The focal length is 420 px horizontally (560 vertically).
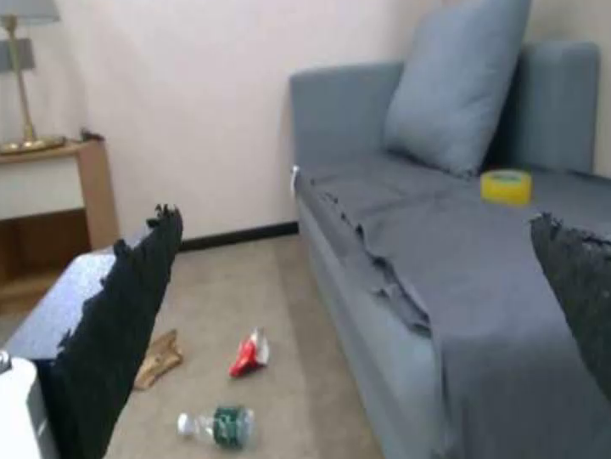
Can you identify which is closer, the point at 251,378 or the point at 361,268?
the point at 361,268

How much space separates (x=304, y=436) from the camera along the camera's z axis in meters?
0.909

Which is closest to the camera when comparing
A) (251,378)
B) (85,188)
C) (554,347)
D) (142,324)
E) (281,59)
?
(142,324)

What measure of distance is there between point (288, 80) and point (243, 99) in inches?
8.50

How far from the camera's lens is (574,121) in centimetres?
114.6

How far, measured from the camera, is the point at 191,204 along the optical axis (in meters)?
1.936

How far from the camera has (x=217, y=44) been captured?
183.2 cm

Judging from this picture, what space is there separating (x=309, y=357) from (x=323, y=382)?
109 millimetres

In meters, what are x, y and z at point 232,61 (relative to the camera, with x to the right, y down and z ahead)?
(-0.322, -0.563, 1.854)

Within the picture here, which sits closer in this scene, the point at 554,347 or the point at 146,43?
the point at 554,347

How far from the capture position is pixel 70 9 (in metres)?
1.725

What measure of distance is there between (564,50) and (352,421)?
95.3 centimetres

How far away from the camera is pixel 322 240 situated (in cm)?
114.8

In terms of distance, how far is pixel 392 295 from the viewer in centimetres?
63.6

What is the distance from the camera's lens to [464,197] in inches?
41.13

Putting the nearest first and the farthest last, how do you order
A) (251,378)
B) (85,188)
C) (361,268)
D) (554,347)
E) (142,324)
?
(142,324), (554,347), (361,268), (251,378), (85,188)

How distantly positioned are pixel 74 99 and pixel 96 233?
48.5 centimetres

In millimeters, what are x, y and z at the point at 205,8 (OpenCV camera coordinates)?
(-431, -718, 1799)

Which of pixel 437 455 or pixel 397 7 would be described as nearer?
pixel 437 455

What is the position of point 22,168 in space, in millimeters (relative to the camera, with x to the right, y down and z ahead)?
(-998, -161, 1480)

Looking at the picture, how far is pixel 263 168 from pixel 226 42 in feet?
1.477

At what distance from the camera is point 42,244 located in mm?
1794

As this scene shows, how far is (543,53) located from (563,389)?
0.911 m
